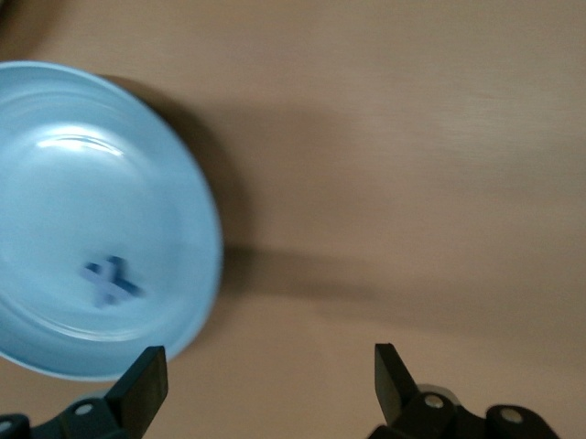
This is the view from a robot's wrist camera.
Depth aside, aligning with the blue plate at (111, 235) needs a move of 10.6 cm to the left and 4.3 cm up.
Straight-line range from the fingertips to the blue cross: 12.6 cm.
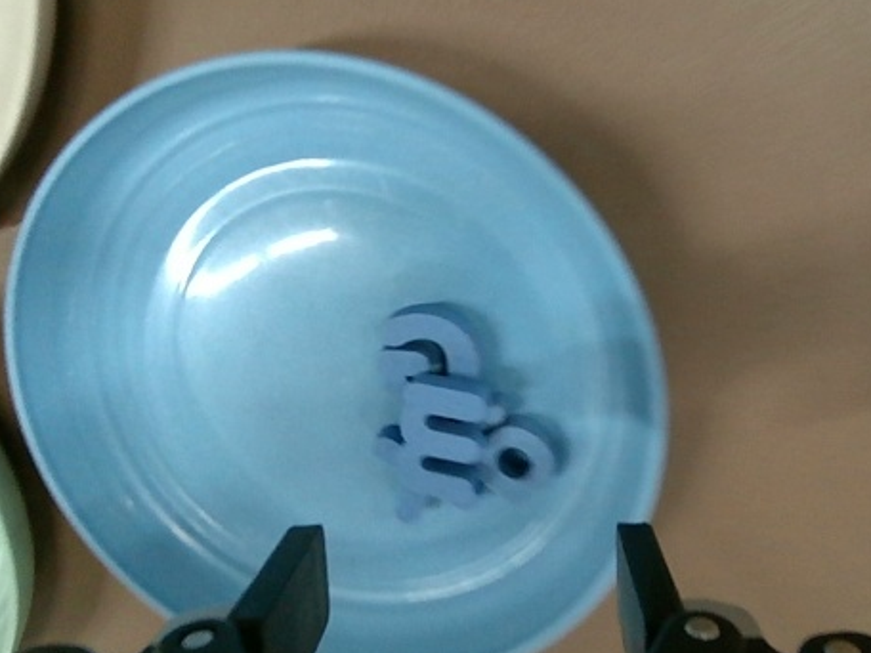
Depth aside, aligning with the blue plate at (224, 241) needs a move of 7.9 cm to the left and 6.5 cm up.
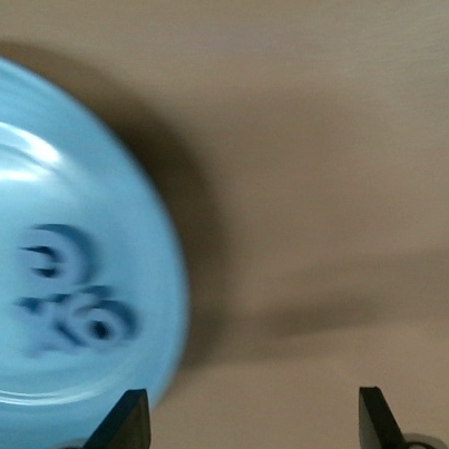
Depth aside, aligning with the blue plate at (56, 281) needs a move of 9.4 cm to the left and 3.8 cm up.
